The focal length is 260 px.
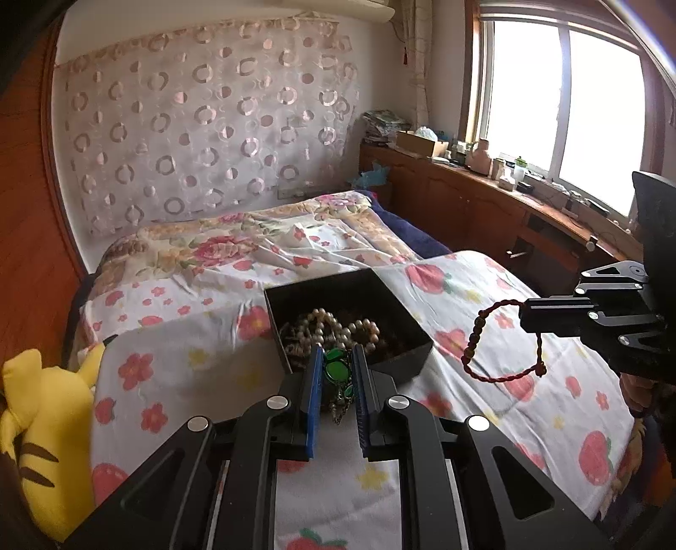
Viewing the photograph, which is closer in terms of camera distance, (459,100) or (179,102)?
(179,102)

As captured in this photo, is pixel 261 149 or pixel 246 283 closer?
pixel 246 283

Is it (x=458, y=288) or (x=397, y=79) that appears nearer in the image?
(x=458, y=288)

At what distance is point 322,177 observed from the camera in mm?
2052

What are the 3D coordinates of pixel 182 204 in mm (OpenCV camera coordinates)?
(-1152, -623, 1618)

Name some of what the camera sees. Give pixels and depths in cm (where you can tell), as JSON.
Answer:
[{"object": "cluttered wooden counter", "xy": [485, 190], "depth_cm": 123.1}, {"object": "red braided cord bracelet", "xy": [477, 334]}, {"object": "pearl necklace", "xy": [333, 328]}, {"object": "yellow plush toy", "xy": [46, 427]}, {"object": "black open box", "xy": [412, 328], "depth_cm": 24.6}, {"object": "green-stone pendant", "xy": [335, 368]}]

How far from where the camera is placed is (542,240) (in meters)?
1.009

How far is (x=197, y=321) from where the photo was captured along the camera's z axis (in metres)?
0.303

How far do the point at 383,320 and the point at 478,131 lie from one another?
2.094 metres

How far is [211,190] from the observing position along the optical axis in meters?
1.689

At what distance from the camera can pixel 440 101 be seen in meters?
1.596

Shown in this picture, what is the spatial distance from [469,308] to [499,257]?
1203mm

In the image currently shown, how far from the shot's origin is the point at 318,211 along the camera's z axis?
1.271 metres

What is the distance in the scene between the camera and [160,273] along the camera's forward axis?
0.802m

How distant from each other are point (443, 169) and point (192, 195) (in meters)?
1.761

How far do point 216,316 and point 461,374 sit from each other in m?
0.306

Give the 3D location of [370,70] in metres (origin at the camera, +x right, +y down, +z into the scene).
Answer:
(0.283, -1.850, 1.635)

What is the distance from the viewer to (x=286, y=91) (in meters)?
1.492
